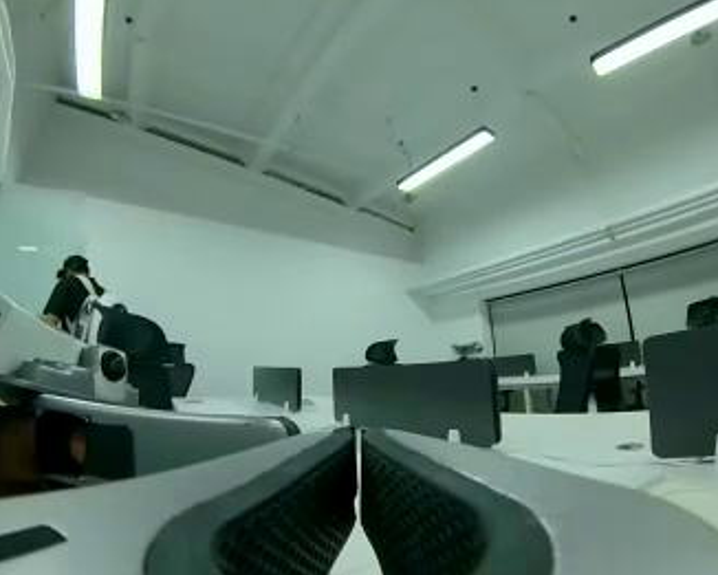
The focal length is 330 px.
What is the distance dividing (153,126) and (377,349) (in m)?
3.404

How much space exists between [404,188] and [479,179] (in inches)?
50.80

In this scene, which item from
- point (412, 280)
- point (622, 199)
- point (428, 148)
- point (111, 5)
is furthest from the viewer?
point (412, 280)

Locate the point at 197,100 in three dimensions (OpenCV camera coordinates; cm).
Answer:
(-165.1, -188.9, 288.2)

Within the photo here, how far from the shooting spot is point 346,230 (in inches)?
175.71

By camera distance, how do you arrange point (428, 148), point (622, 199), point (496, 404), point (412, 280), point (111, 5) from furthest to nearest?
point (412, 280) > point (428, 148) > point (622, 199) > point (111, 5) > point (496, 404)

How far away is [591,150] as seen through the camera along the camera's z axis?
290.7cm

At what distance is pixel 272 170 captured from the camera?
157.82 inches

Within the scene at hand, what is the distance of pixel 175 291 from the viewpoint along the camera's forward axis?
3.074 metres

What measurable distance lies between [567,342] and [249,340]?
288.3cm

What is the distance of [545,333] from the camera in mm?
3728

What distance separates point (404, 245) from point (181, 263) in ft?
10.253

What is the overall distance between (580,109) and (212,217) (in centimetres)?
399.8

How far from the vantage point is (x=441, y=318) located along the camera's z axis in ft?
15.898

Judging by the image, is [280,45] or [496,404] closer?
[496,404]

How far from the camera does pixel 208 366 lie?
10.150 feet

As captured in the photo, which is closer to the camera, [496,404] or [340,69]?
[496,404]

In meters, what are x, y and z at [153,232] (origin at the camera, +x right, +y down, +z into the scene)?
(-2.111, -0.545, 3.053)

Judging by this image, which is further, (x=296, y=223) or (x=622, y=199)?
(x=296, y=223)

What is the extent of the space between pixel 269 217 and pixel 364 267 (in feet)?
4.677

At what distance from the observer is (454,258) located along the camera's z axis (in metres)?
4.420

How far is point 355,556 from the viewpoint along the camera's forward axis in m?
0.380

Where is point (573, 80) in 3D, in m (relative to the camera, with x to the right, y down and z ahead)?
(1.927, -1.820, 2.347)
